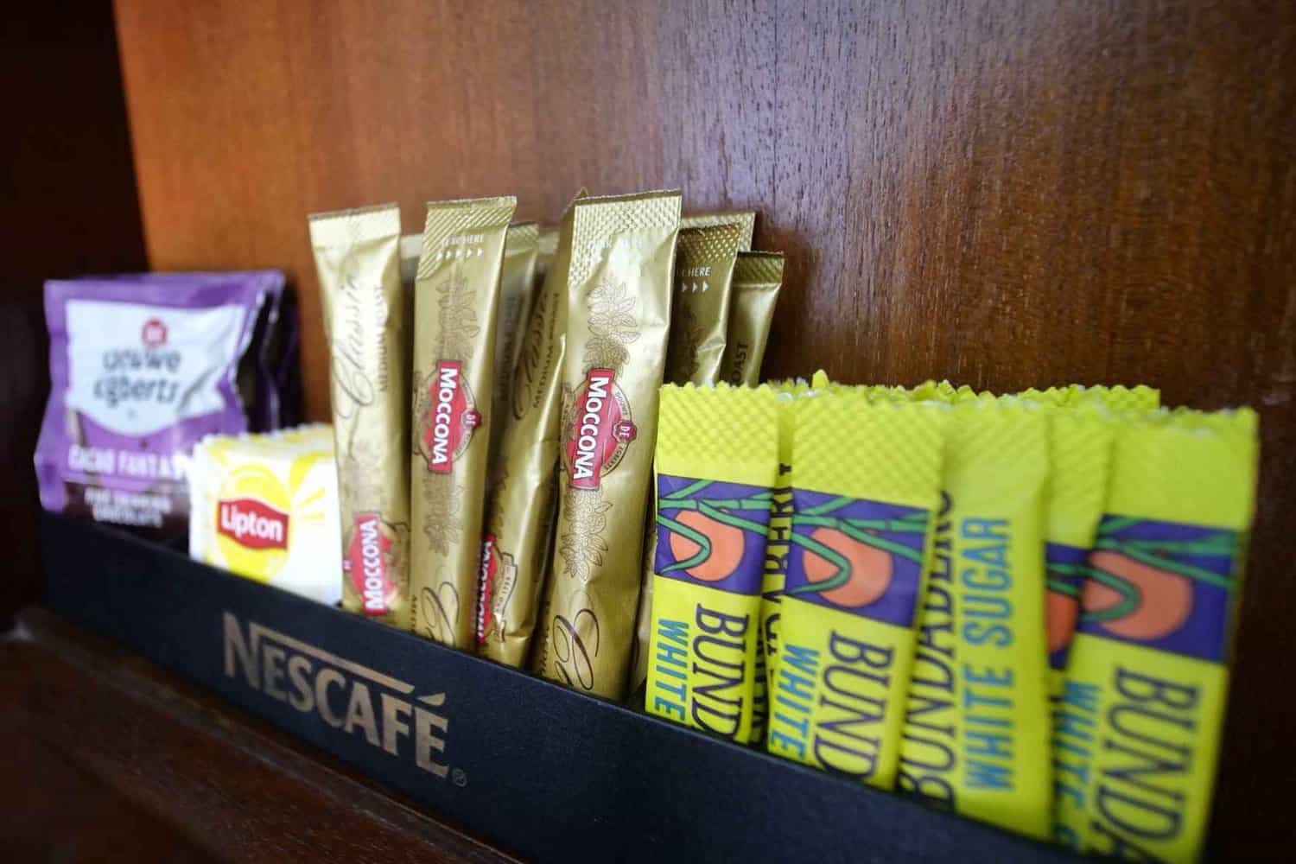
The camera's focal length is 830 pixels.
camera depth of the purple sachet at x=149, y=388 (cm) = 25.6
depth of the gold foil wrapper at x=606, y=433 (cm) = 16.3
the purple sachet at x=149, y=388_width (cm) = 9.0
